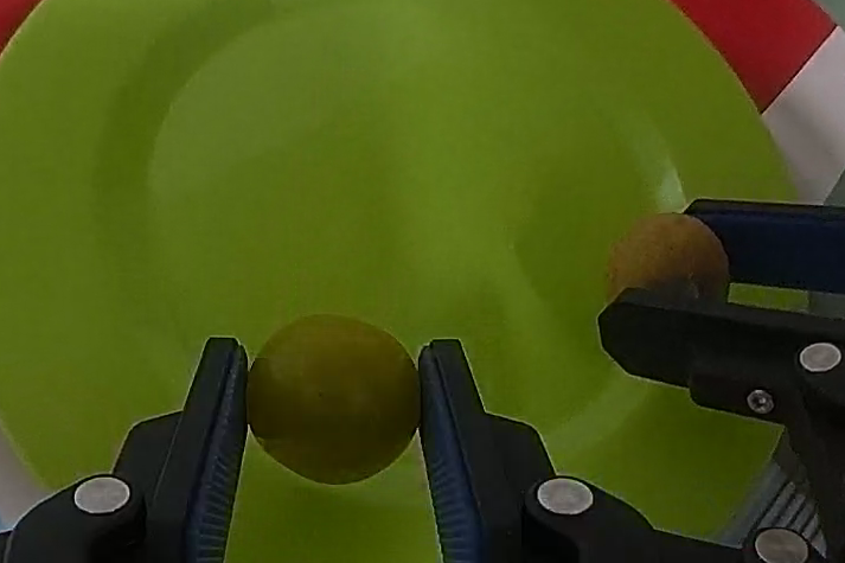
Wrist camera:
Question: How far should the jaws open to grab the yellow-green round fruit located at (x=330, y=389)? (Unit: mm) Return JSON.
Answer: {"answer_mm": 27}

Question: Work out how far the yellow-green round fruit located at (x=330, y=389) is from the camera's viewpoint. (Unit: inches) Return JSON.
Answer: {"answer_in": 4.2}

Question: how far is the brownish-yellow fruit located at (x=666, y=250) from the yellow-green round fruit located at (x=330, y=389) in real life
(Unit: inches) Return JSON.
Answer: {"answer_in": 2.9}

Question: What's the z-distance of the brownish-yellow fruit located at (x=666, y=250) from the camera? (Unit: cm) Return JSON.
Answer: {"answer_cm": 13.2}

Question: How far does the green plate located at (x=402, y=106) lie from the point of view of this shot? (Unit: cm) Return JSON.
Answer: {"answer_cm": 19.6}

